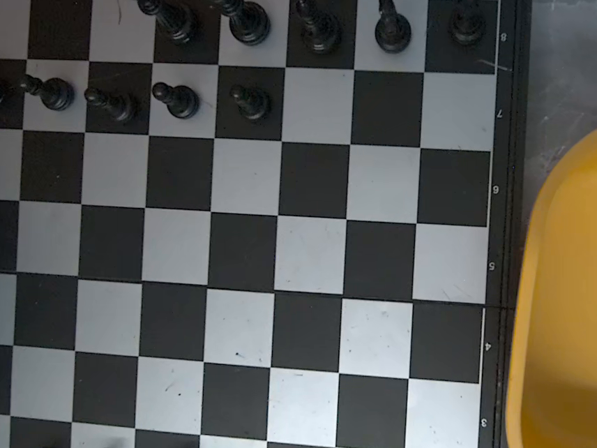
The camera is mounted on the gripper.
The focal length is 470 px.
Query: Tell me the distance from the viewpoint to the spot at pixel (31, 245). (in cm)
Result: roughly 29.4 cm
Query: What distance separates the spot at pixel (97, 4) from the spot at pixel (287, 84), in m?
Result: roughly 0.111 m
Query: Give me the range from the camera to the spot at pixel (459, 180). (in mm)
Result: roughly 222 mm
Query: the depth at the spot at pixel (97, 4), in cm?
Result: roughly 28.5 cm
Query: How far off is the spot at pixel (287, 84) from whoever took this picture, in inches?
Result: roughly 9.9 in
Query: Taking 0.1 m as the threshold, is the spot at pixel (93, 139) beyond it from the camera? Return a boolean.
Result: true
